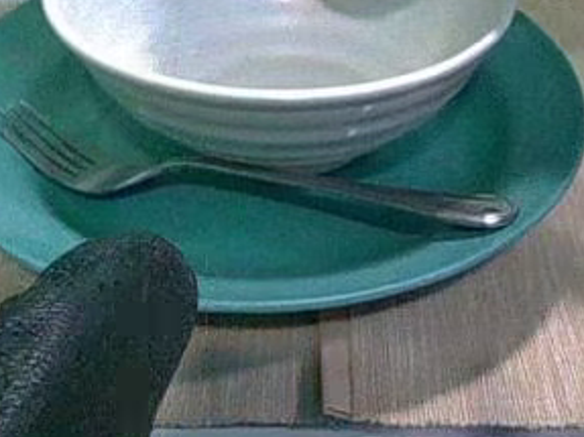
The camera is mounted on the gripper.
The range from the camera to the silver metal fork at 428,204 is 25 centimeters.
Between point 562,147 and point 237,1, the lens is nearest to point 562,147.
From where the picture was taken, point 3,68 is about 32 centimeters away.
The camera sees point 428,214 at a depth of 25 centimeters.
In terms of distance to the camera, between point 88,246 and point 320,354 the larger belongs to point 320,354.
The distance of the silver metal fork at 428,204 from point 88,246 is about 18 centimeters.
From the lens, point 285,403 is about 23 centimeters away.
